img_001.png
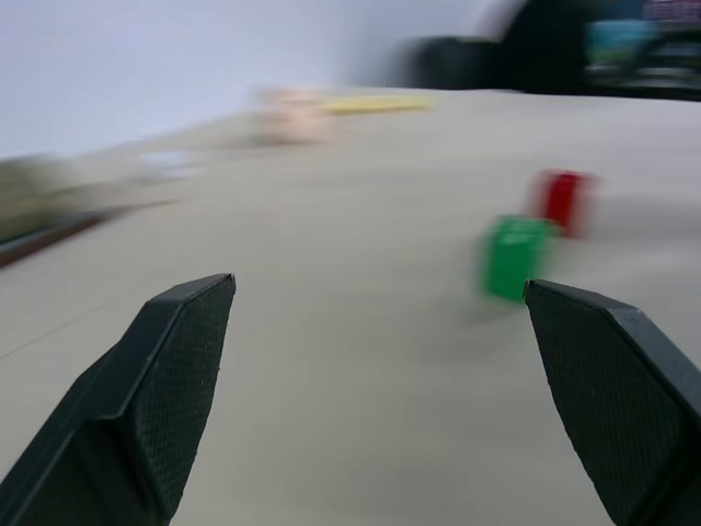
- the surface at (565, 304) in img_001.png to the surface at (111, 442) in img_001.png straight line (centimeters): 8
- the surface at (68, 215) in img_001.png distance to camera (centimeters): 37
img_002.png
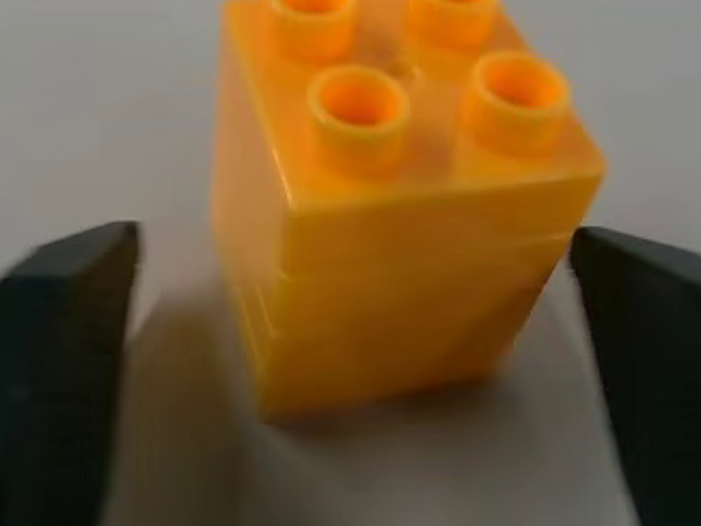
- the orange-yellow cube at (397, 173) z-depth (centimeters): 8
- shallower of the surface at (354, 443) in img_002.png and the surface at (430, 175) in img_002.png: surface at (430, 175) in img_002.png
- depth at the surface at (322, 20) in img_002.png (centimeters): 9
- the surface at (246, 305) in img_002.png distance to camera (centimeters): 10
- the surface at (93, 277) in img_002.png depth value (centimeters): 8
